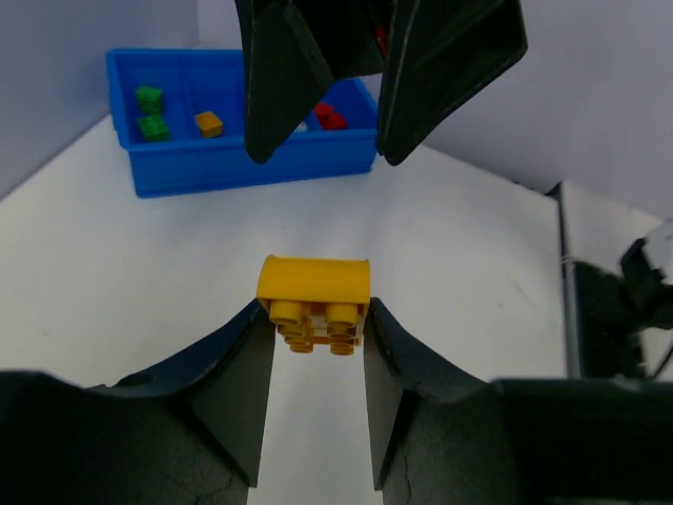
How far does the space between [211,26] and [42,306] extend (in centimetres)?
55.6

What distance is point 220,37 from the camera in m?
0.73

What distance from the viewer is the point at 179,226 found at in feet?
1.63

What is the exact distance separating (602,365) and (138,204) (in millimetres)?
603

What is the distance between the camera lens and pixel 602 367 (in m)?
0.50

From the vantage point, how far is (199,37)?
73.8 centimetres

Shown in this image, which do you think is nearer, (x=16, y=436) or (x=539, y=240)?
(x=16, y=436)

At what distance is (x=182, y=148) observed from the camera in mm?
465

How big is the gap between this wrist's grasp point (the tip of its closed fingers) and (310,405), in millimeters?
292

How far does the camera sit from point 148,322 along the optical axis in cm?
42.1

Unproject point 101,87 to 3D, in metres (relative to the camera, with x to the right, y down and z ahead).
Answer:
(-0.317, -0.227, 0.552)

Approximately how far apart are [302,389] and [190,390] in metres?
0.37

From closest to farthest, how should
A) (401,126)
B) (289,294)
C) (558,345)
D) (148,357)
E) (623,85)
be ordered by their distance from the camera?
(289,294)
(401,126)
(148,357)
(558,345)
(623,85)

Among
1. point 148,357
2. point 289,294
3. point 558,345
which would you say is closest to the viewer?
point 289,294

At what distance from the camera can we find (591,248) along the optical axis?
0.63 meters

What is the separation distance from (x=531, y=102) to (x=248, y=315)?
68.0 cm

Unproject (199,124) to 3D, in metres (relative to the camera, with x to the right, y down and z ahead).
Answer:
(-0.189, -0.182, 0.570)

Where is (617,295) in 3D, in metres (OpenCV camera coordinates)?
(0.357, 0.050, 0.513)

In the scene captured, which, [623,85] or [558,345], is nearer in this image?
[558,345]

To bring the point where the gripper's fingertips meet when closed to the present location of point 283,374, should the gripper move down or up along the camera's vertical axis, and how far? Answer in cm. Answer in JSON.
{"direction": "down", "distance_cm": 10.4}

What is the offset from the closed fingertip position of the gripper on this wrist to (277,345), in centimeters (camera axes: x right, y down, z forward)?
(-5.6, 7.8, 28.8)

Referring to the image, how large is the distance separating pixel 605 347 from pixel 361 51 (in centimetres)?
50.2

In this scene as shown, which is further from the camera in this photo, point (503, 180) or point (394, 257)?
point (503, 180)

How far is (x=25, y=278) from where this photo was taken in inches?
16.47

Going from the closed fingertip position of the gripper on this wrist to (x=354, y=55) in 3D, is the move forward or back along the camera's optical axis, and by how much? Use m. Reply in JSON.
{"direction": "forward", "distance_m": 0.069}

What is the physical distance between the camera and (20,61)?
42.9 cm

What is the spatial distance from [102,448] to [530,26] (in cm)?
69.9
